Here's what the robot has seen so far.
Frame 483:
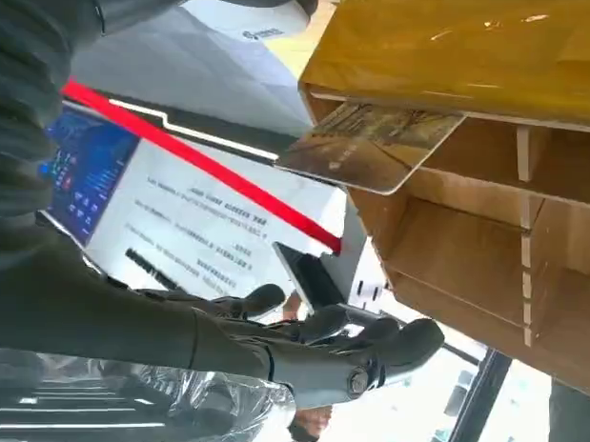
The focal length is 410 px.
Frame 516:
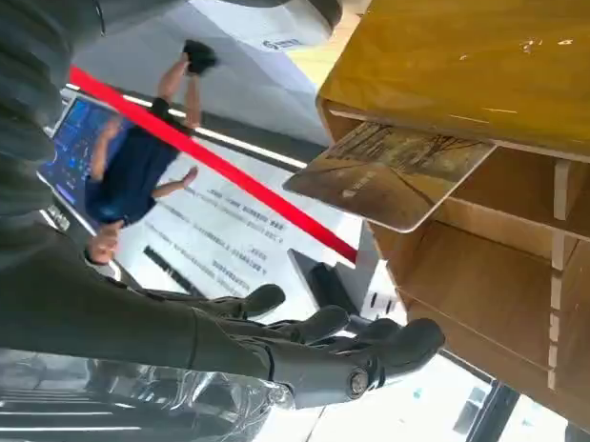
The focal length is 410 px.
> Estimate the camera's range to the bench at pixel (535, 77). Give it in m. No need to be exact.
about 0.1 metres
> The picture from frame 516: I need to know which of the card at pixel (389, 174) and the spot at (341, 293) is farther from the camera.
the spot at (341, 293)
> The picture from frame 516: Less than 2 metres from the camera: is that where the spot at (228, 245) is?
no
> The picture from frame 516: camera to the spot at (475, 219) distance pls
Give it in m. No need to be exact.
about 0.2 metres
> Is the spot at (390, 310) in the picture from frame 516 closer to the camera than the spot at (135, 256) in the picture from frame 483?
yes
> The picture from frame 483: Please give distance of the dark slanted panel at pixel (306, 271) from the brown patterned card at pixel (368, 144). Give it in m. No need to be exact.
about 1.1 metres
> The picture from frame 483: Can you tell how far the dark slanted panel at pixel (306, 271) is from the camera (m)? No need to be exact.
about 1.3 metres
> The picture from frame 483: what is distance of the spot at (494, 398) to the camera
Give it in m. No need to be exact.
about 2.9 metres
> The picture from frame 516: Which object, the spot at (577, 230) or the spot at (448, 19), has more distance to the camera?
the spot at (448, 19)
